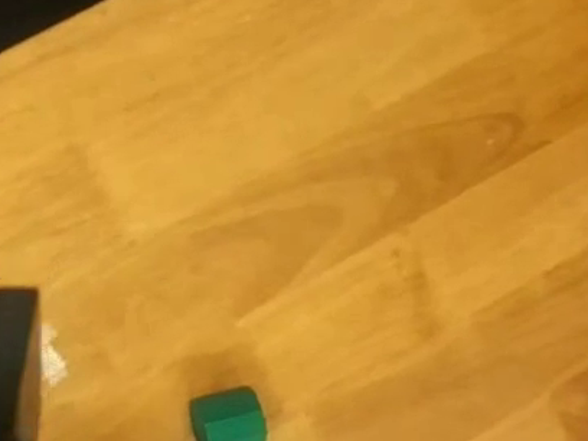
Prompt: Tell me how far into the scene point x=490, y=435 sits, measured from the camera.
a: 125 cm
b: 75 cm
Response: b

Prompt: I want the one farther from the camera, point x=482, y=82 or point x=28, y=101.
a: point x=482, y=82
b: point x=28, y=101
Response: a

Prompt: Straight-line distance, point x=482, y=82 to point x=395, y=38?
a: 7 cm
b: 4 cm
Response: a

Prompt: At what distance from the camera does point x=395, y=38 appear?
a: 35 cm
b: 70 cm
Response: b

Prompt: What's the z-distance of point x=228, y=371 from the camera?
a: 19 cm
b: 68 cm
c: 36 cm
Response: b

Prompt: Let me know whether point x=267, y=35 is farther from the camera than 80 cm.
a: No
b: Yes
Response: a

Prompt: Now find how far point x=28, y=101 is from point x=228, y=371.
a: 21 cm
b: 38 cm
c: 12 cm
d: 7 cm
Response: a

